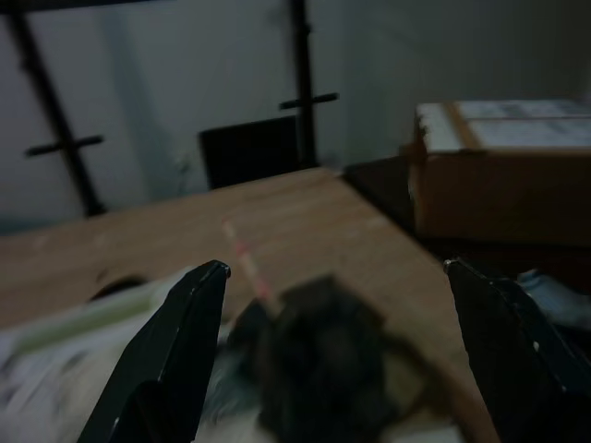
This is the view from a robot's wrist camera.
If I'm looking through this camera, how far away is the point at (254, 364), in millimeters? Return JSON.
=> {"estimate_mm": 248}
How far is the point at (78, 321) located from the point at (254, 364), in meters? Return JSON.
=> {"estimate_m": 0.181}
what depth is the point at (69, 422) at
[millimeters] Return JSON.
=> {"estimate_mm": 220}
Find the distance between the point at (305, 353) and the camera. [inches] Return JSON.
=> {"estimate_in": 9.2}
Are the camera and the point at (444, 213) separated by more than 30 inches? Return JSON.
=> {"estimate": false}
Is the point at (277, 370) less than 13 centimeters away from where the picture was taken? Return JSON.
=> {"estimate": false}
